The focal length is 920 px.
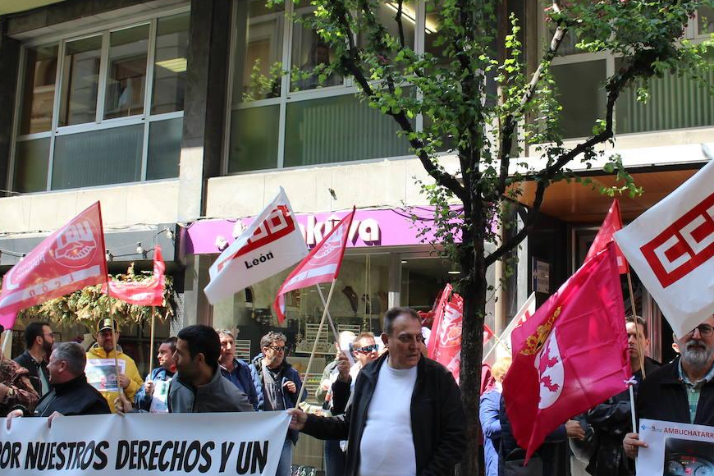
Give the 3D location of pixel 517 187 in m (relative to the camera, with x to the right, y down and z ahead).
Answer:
(1.31, -0.41, 7.42)

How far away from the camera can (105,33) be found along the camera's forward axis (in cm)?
1531

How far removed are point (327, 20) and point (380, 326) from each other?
639cm

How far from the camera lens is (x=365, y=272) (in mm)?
12165

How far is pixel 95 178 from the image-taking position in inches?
590

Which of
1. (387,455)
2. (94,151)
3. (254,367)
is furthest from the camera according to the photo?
(94,151)

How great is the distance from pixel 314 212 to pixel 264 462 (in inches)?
297

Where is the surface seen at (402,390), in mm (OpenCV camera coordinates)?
(245, 812, 4933)

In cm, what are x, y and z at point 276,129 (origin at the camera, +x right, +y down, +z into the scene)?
(-114, -155, 1320)

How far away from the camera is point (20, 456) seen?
5556mm

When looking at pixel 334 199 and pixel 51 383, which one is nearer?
pixel 51 383

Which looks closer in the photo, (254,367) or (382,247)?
(254,367)

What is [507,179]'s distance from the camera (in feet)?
20.5

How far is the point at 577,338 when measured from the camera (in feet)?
18.0

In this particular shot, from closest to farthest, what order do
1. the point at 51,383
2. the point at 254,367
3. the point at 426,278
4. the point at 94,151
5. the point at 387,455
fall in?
the point at 387,455, the point at 51,383, the point at 254,367, the point at 426,278, the point at 94,151

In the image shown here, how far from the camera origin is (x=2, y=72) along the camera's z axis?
16.2 m

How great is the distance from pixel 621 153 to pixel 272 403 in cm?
419

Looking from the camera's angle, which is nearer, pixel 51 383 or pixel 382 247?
pixel 51 383

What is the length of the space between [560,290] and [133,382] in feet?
20.9

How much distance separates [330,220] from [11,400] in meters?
5.89

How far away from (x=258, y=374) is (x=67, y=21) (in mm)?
8623

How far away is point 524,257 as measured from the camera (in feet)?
33.7

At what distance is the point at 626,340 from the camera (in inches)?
222
